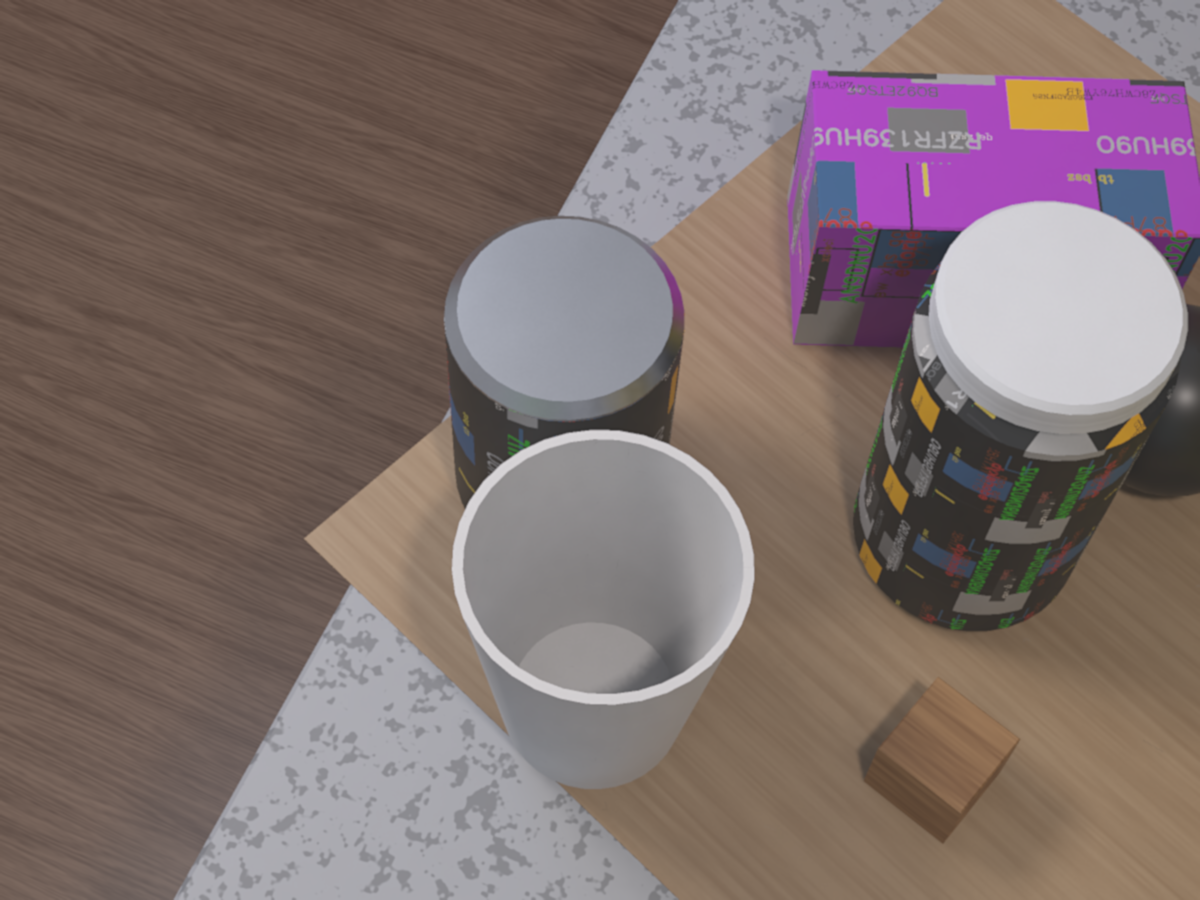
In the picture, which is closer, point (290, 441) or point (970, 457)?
point (970, 457)

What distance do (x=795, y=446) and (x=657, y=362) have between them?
4.99 inches

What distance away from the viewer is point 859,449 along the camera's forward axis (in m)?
0.72

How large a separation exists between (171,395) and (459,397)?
0.87m

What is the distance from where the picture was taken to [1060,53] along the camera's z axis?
31.86 inches

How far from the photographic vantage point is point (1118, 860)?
0.65 m

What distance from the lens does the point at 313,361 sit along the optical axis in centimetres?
147.3

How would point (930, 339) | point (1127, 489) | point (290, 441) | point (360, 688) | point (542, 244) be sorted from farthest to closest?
point (290, 441)
point (1127, 489)
point (360, 688)
point (542, 244)
point (930, 339)

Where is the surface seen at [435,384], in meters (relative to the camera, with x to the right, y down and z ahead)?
(-0.120, -0.048, 1.467)

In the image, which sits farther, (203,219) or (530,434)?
(203,219)

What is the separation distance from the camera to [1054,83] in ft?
2.31

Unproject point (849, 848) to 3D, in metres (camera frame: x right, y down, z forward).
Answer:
(0.081, 0.129, 0.650)

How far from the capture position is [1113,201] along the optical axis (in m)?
0.68

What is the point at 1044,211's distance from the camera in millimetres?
585

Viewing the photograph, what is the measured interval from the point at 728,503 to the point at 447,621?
0.459 ft

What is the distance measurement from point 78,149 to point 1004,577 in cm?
109.3

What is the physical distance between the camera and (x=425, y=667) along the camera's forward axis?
26.62 inches
